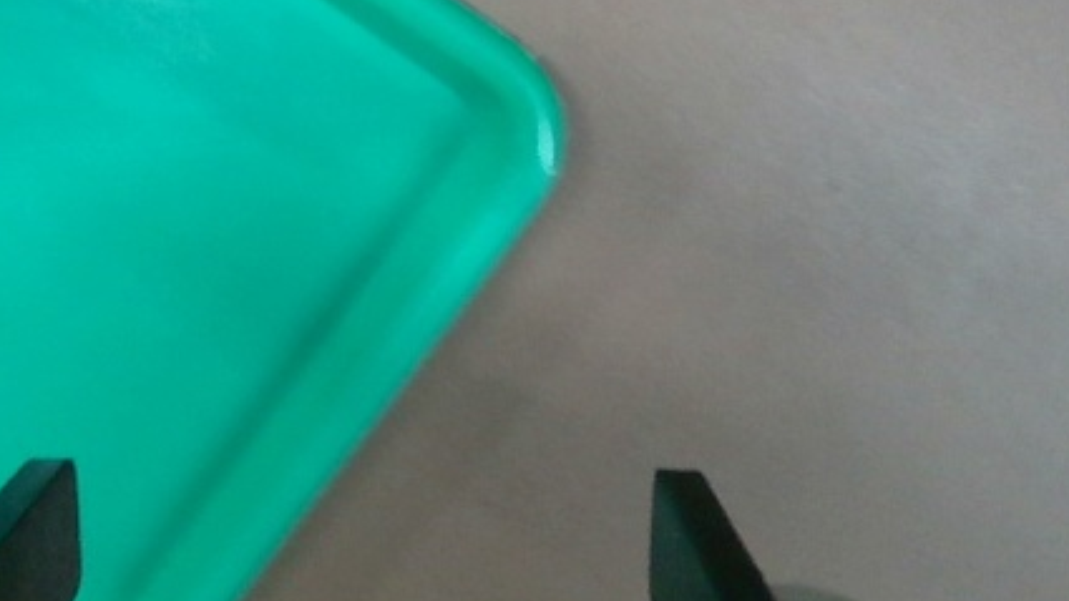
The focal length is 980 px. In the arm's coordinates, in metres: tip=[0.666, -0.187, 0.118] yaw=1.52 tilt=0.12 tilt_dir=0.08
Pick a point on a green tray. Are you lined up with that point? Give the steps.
Green tray: at (149, 172)
Where the gripper would land: (383, 307)
Error right in the picture ~ -0.066 m
Error up in the picture ~ 0.035 m
Picture right, in the arm's axes = (cos(yaw), sin(yaw)) = (cos(1.52), sin(1.52)) = (0.051, 0.999)
Picture up, in the arm's axes = (-sin(yaw), cos(yaw)) = (-0.999, 0.051)
Move = error right * picture right + error up * picture up = -0.066 * (0.051, 0.999) + 0.035 * (-0.999, 0.051) = (-0.038, -0.064) m
Target = tip + move = (0.666, -0.187) + (-0.038, -0.064) = (0.628, -0.251) m
Length of the move = sqrt((-0.038)**2 + (-0.064)**2) = 0.074 m
Lined up (within 0.02 m)? 0.074 >= 0.02, so no
